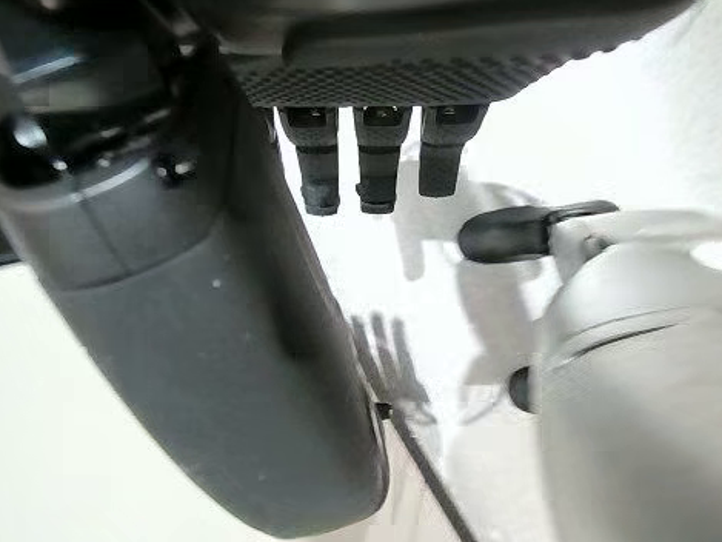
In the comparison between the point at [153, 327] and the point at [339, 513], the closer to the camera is the point at [153, 327].
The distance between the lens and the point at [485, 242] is 53.5 cm.
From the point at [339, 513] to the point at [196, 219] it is 7.0 cm.
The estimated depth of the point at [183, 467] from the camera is 7.7 cm.
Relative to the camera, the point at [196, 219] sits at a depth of 5.5 cm.
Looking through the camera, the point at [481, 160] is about 58.6 cm away.
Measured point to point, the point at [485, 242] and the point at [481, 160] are 11.5 cm apart.
